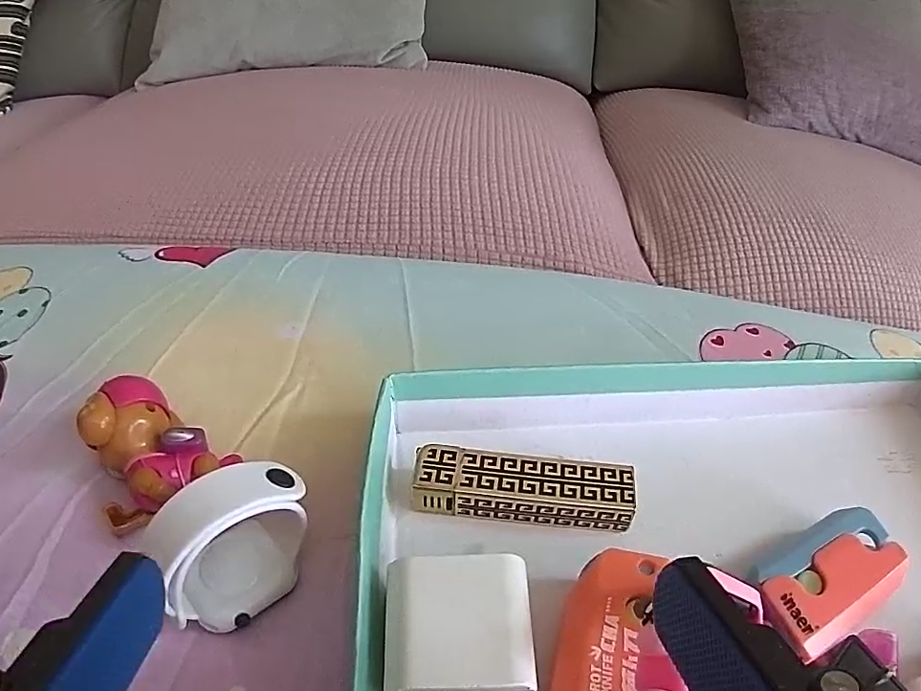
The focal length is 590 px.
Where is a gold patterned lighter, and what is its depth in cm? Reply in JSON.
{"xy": [523, 487], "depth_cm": 19.8}
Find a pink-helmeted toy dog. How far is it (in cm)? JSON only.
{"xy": [148, 453], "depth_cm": 20.8}
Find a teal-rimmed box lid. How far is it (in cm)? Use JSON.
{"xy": [370, 571], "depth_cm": 17.1}
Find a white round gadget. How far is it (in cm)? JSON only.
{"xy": [232, 556], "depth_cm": 18.6}
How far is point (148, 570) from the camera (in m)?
0.100
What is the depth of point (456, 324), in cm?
28.7
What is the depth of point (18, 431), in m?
0.239
